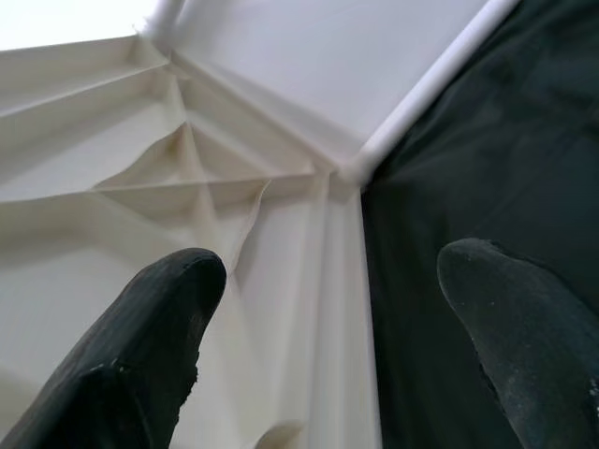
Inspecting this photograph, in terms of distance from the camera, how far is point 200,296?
87 mm

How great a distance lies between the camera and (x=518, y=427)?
67 mm

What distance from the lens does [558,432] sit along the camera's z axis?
0.198 feet

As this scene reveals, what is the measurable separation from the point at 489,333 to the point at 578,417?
0.023m

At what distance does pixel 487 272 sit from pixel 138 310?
7.0 centimetres

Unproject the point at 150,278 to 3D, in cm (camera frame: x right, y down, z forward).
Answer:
(-3.0, 1.2, 7.5)

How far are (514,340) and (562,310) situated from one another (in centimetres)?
1.1

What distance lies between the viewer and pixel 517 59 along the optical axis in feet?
1.668

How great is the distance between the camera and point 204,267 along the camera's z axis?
3.44 inches

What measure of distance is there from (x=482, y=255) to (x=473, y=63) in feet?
1.831

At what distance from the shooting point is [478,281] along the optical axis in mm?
85

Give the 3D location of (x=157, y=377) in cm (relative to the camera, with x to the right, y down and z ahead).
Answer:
(-2.5, 2.7, 6.6)

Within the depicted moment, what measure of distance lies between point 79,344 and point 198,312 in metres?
0.027

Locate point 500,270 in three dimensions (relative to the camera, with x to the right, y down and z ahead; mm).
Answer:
(41, 10, 77)

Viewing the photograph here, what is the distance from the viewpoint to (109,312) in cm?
6.9

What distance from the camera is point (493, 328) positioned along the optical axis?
0.078 metres

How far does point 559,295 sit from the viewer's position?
0.219ft
